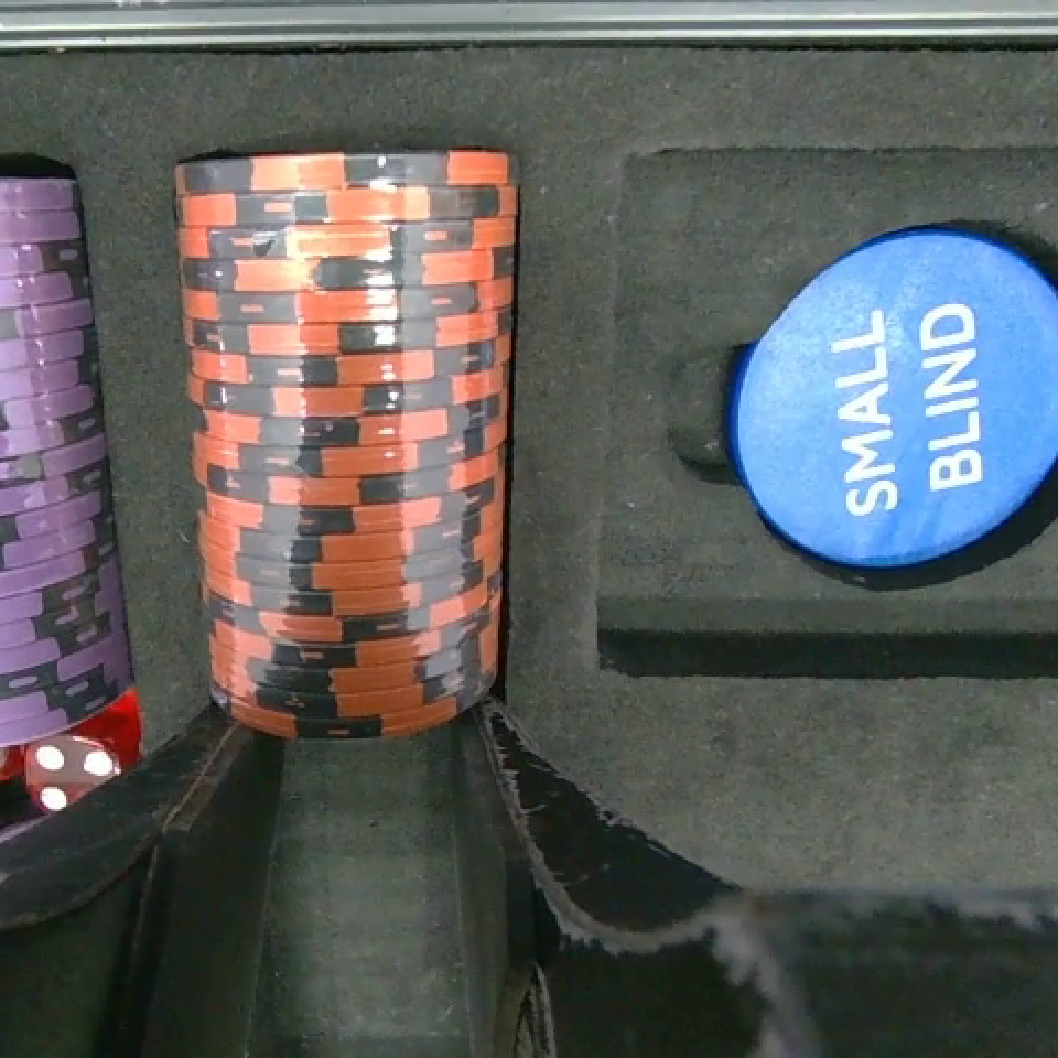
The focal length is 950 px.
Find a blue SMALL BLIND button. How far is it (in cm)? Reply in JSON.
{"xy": [904, 397], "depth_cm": 13.3}
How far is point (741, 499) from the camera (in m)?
0.135
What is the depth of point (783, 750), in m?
0.134
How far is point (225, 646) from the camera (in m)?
0.118
